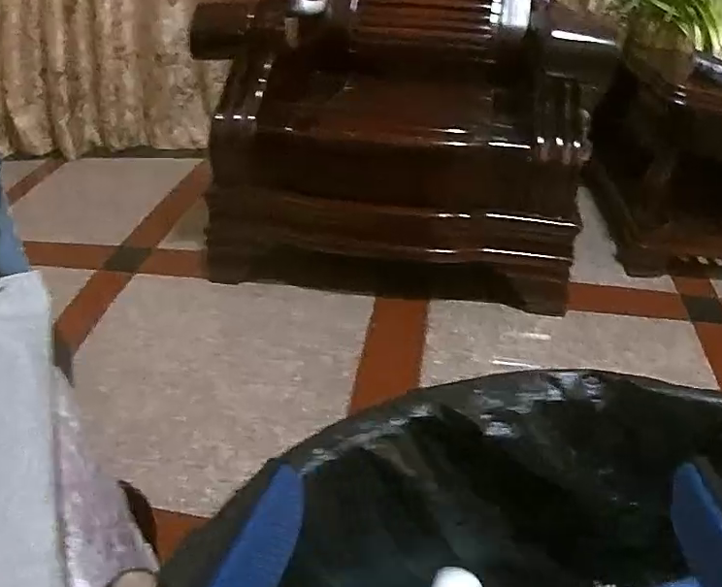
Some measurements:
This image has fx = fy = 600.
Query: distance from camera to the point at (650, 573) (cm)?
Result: Approx. 28.6 centimetres
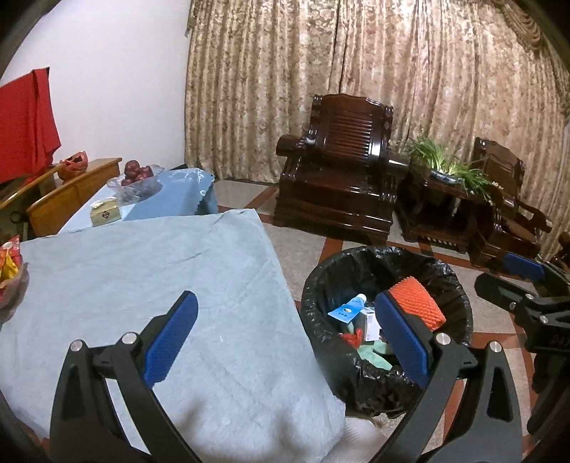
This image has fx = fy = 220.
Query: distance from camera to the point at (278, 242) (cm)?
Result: Approx. 139.1 centimetres
